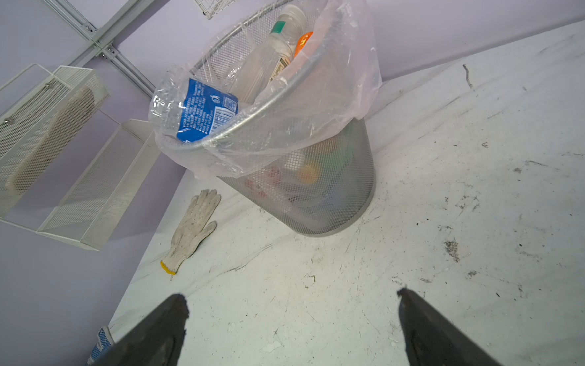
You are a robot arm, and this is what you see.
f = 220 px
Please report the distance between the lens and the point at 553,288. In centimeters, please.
~24.9 centimeters.

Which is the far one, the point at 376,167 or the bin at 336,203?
The point at 376,167.

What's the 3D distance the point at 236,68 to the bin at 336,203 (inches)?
~10.8 inches.

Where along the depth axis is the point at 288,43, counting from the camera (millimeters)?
~298 millimeters.

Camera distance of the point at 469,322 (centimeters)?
~26.6 centimeters.

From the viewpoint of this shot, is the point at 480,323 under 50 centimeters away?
Yes.

